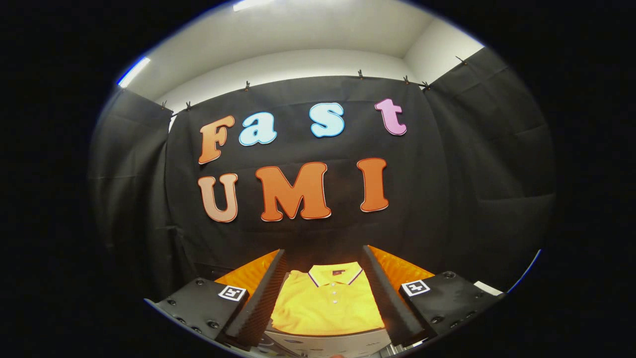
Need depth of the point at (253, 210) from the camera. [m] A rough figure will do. 0.85 m
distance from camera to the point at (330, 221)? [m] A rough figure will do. 0.86 m
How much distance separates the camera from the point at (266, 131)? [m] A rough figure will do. 0.87 m
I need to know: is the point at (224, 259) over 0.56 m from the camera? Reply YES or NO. YES
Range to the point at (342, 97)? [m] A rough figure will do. 0.90 m
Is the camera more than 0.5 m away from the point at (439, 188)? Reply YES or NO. YES
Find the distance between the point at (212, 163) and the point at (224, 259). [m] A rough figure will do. 0.76 m
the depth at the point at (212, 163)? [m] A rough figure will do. 0.85 m
